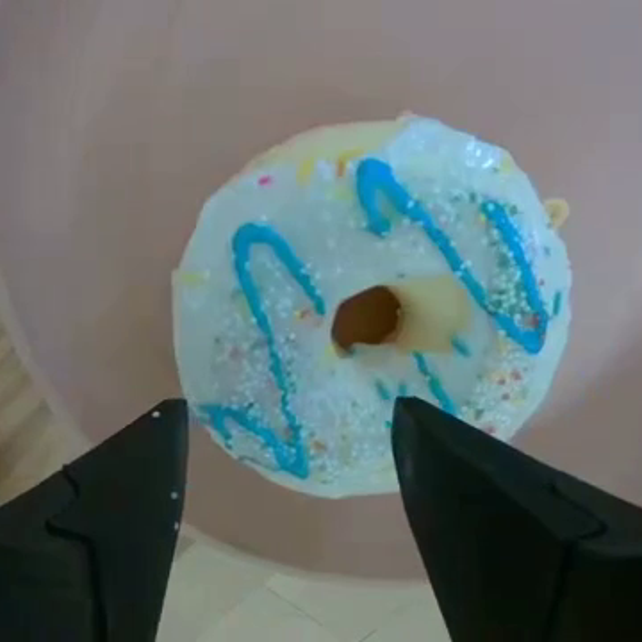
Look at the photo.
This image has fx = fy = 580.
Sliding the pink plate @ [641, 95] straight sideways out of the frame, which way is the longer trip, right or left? left
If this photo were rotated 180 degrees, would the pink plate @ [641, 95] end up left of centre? yes
